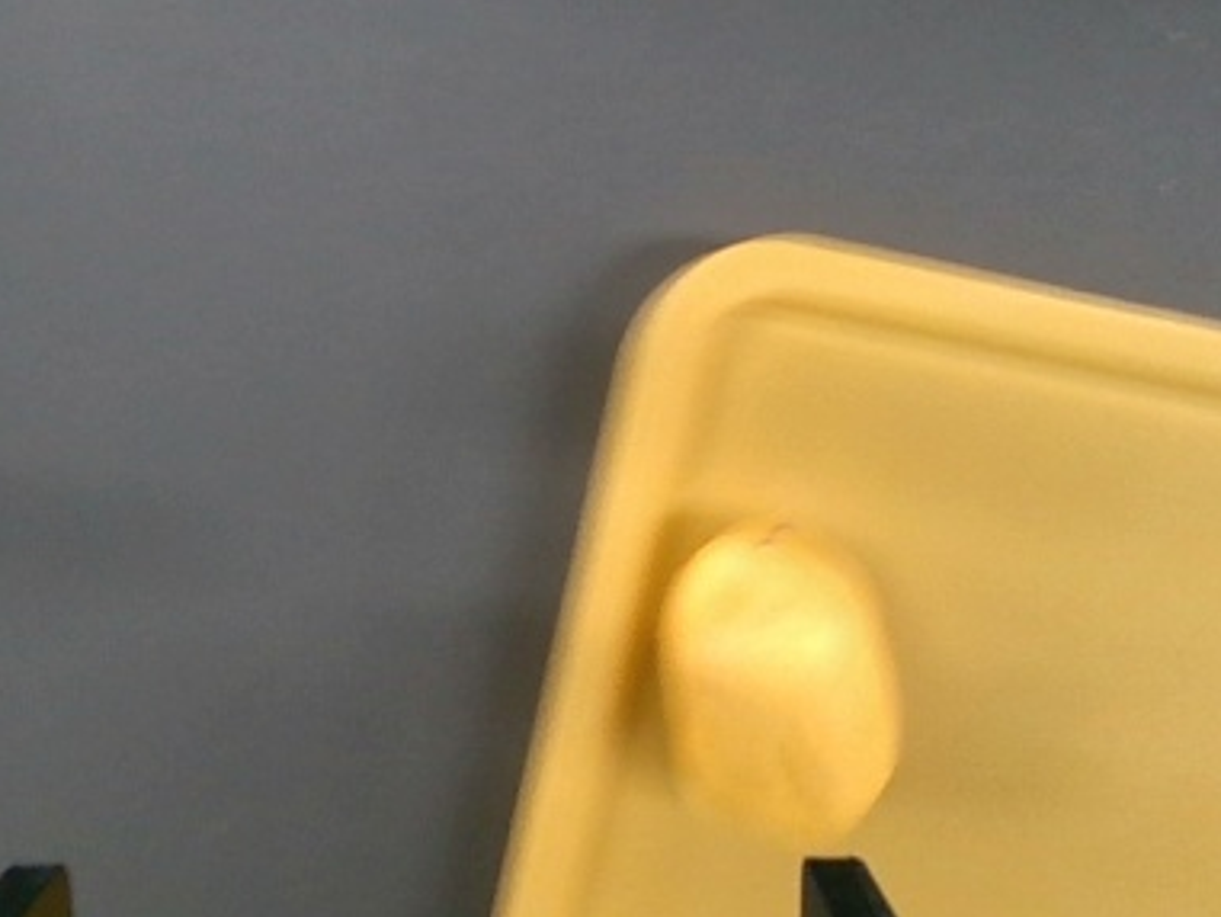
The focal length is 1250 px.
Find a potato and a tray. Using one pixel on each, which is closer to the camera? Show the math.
Potato: pixel (777, 681), depth ≈ 33.3 cm
Tray: pixel (1180, 652), depth ≈ 36.7 cm
Comparison: 33.3 < 36.7
Closer: potato
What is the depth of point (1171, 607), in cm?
36.3
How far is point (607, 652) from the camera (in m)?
0.353
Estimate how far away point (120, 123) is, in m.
0.332
